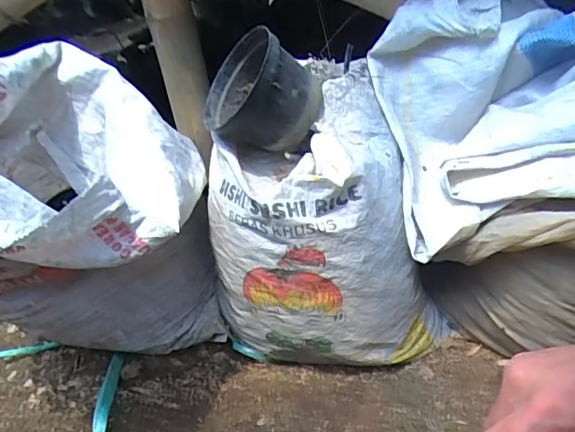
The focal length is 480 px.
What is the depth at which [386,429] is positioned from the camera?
596 mm

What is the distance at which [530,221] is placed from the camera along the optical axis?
0.526 metres

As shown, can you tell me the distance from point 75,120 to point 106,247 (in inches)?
12.83

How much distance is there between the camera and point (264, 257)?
1.941 ft

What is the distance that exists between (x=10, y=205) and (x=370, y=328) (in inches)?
16.96

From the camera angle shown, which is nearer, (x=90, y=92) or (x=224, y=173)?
(x=224, y=173)

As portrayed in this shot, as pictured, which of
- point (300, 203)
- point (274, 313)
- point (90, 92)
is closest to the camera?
point (300, 203)

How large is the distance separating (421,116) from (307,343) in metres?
0.353

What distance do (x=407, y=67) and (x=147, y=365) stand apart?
0.578 metres

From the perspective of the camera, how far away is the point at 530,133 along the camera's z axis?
1.822 ft

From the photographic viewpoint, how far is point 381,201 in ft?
1.919

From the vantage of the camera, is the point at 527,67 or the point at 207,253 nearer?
the point at 527,67

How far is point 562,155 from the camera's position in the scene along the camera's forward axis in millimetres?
539

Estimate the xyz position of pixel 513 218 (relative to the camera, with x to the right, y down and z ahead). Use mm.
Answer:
(267, 3, 545)

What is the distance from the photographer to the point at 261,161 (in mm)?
659

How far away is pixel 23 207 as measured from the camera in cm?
48.8

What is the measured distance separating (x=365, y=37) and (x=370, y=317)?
1.377 feet

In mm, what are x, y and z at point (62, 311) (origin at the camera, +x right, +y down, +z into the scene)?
(-303, 129, 669)

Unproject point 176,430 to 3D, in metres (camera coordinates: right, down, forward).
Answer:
(-0.145, 0.281, 0.636)

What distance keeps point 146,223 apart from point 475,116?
44.1 centimetres

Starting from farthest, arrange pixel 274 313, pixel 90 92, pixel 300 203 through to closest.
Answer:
pixel 90 92 > pixel 274 313 > pixel 300 203

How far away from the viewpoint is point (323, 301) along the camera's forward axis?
1.961ft

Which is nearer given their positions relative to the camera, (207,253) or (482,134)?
(482,134)
